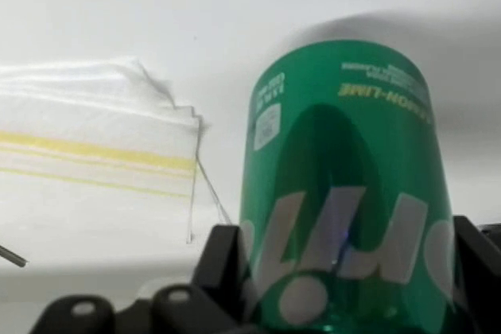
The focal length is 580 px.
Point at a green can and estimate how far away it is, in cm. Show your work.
Location: (346, 204)
Edge pixels: (243, 234), (448, 197)
Apparent size = sqrt((448 - 243)^2 + (234 - 197)^2) = 208 px
True size ≈ 5.2 cm
Depth = focal length * true size / apparent size = 580 * 5.2 / 208 = 14.5 cm
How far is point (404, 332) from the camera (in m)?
0.12
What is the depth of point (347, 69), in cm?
16.0
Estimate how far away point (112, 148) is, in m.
0.27
